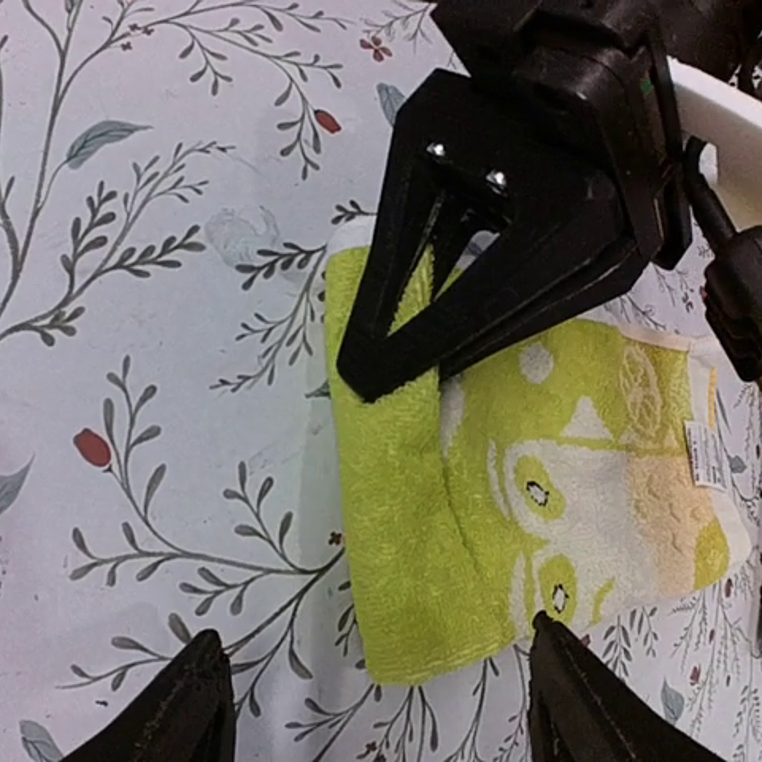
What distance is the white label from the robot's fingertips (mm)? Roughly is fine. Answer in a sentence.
That's about 220 millimeters.
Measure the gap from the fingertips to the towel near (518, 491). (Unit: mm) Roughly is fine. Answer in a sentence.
I'd put it at 83 millimeters.
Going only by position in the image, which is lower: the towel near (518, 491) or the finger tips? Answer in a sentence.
In the image, the finger tips appear lower than the towel near (518, 491).
